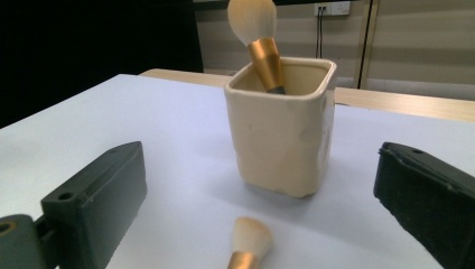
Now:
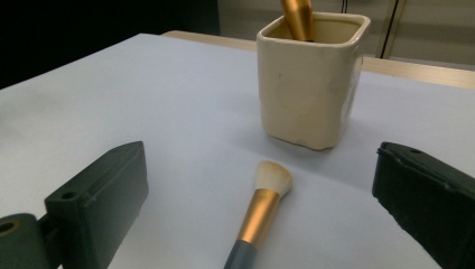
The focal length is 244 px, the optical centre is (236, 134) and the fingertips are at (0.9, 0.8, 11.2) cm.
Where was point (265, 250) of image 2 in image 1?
out of view
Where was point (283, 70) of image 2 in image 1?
[254, 121]
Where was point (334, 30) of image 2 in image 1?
[303, 76]
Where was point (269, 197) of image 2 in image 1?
[247, 262]
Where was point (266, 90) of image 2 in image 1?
[238, 140]
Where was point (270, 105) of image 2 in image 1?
[244, 155]
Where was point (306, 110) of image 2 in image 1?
[281, 160]
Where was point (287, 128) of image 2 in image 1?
[264, 177]
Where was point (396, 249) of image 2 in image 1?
out of view
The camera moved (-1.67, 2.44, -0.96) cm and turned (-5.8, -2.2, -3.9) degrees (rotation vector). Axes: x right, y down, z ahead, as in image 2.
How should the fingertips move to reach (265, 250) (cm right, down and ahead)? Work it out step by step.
Match in image 1: out of view, so can't triangulate
Depth by eye: about 17.6 cm
Right of the camera = (x - centre x) * depth / focal length = (265 - 236) * 17.6 / 244 = 2.1 cm
Down from the camera = (y - centre y) * depth / focal length = (250 - 134) * 17.6 / 244 = 8.4 cm
Offset = (right, down, depth) - fingertips = (2.1, 8.4, 17.6) - (0.9, 0.8, 11.2) = (1.2, 7.6, 6.4) cm
Between the fingers? no
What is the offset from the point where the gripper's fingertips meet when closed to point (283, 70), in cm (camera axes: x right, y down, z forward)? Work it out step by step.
Match in image 1: (254, 121)
Lens distortion: small
Corrected for the turn = (254, 121) rotated by (5.8, 2.2, 3.9) degrees = (265, 98)
Parallax in y = 98 - 70 = 28 px
Pixels from centre = 98 - 134 = -36 px
Depth = (focal length * move down - pixels from centre * move ahead) / parallax = (244 * 2.44 - (-36) * (-0.96)) / 28 = (595.36 - 34.56) / 28 = 560.8 / 28 = 20.0 cm
Right of the camera = (x - centre x) * depth / focal length = (283 - 236) * 20.0 / 244 = 3.9 cm
Down from the camera = (y - centre y) * depth / focal length = (70 - 134) * 20.0 / 244 = -5.2 cm
Offset = (right, down, depth) - fingertips = (3.9, -5.2, 20.0) - (0.9, 0.8, 11.2) = (3.0, -6.0, 8.8) cm
Between the fingers? no
